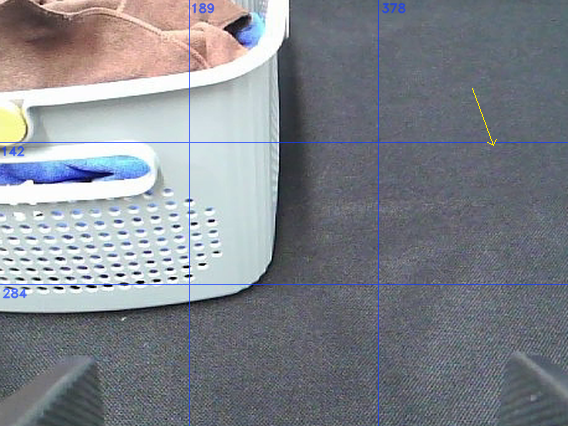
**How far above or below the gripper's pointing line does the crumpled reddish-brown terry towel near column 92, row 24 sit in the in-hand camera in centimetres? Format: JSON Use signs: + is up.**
{"up_cm": 5.9}

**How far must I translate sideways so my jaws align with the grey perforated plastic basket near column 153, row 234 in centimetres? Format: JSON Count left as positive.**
{"left_cm": 8.2}

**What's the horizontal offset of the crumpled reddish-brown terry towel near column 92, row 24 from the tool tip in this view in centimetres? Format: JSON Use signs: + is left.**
{"left_cm": 14.5}

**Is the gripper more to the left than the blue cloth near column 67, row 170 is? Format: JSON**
{"result": false}

